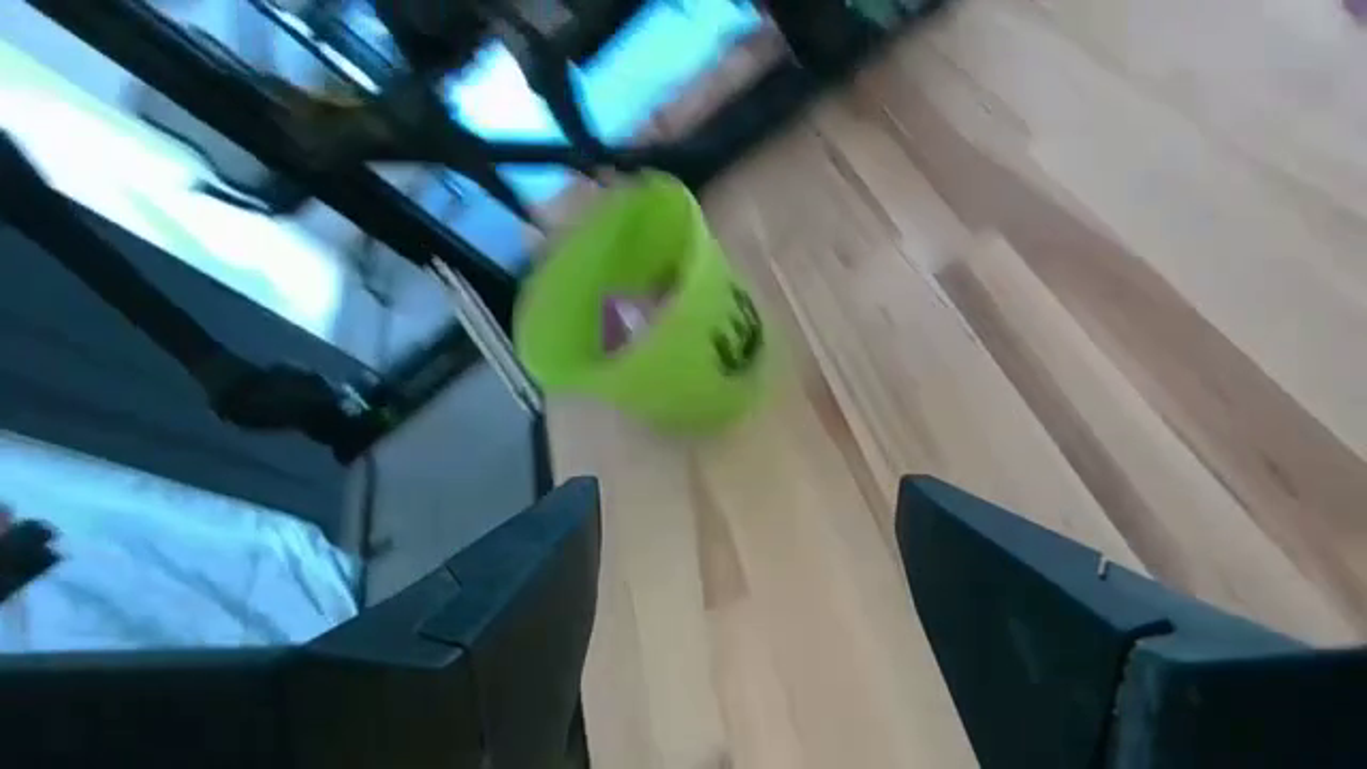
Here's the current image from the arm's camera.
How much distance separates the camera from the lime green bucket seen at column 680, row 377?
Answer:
The camera sees the lime green bucket seen at column 680, row 377 at a depth of 0.410 m.
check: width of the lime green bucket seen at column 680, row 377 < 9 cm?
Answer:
No
